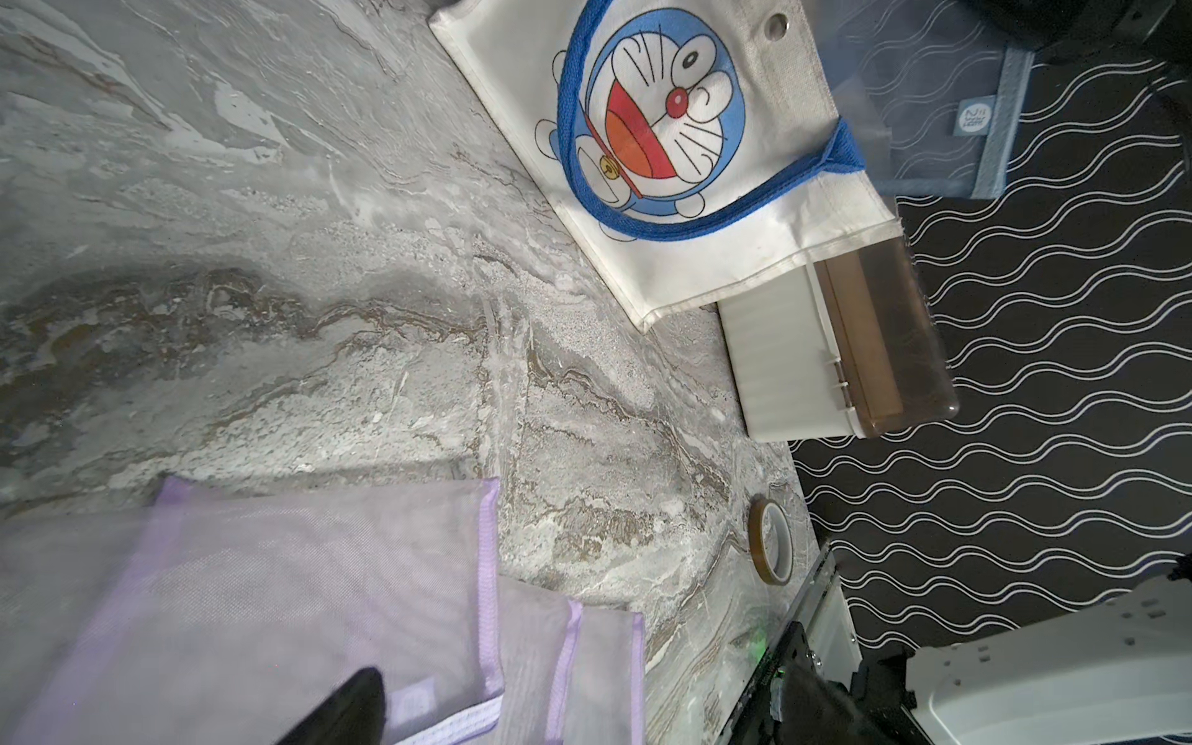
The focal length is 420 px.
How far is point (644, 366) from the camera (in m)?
0.403
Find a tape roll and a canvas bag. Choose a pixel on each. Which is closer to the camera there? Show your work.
Tape roll: at (772, 544), depth ≈ 50.7 cm
Canvas bag: at (709, 161), depth ≈ 28.4 cm
Depths: 28.4 < 50.7
Closer: canvas bag
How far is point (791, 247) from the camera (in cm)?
30.8
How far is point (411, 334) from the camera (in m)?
0.247
